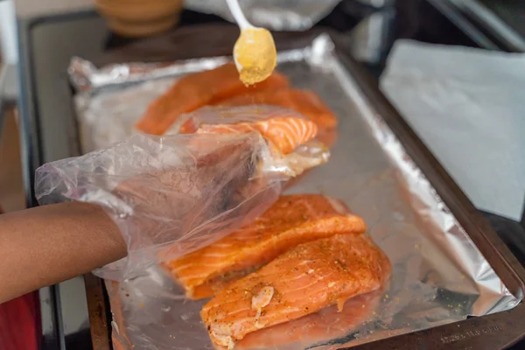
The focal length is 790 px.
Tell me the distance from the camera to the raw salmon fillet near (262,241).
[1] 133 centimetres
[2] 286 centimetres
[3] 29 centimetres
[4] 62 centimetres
4
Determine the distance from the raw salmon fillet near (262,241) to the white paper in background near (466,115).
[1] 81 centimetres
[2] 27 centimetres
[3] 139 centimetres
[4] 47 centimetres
2
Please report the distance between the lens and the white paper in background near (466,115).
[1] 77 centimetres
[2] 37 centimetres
1
